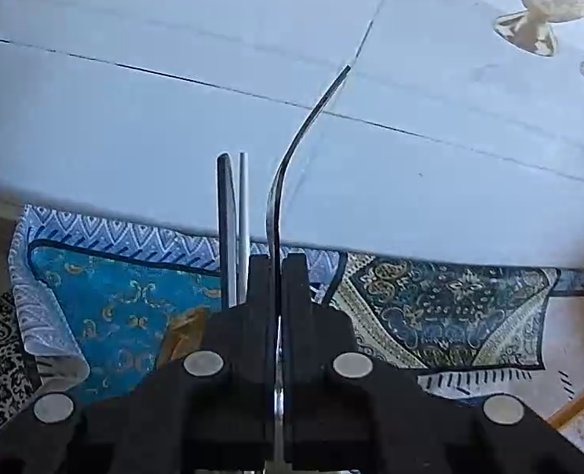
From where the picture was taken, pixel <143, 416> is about 2.8 in away.
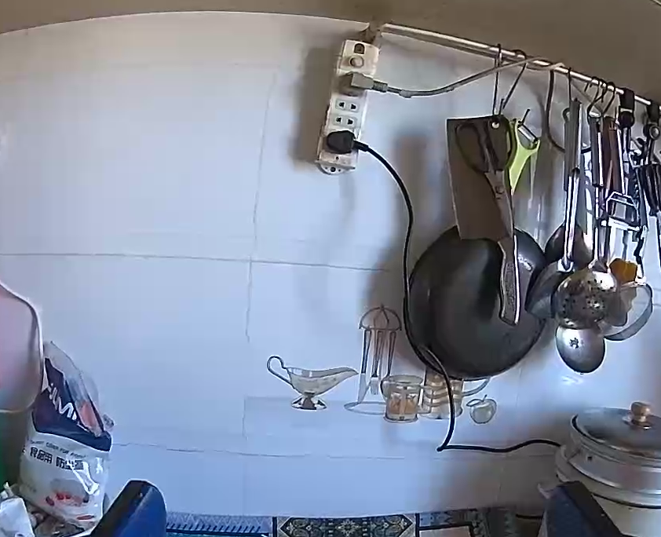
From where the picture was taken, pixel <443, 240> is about 26.1 in away.
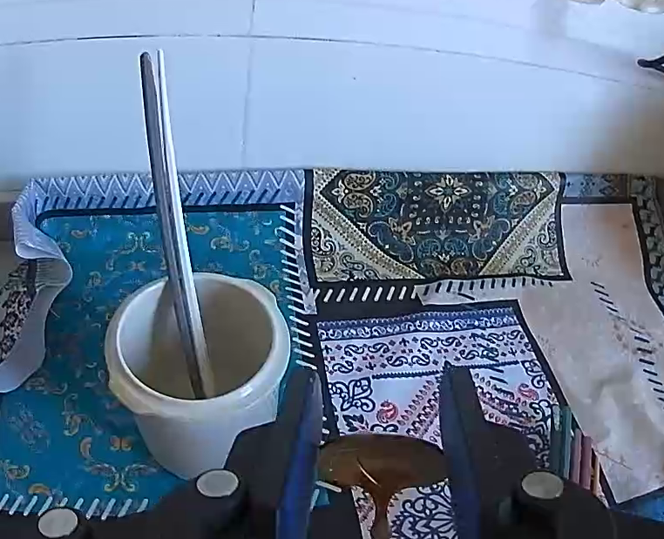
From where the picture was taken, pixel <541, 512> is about 2.8 in away.
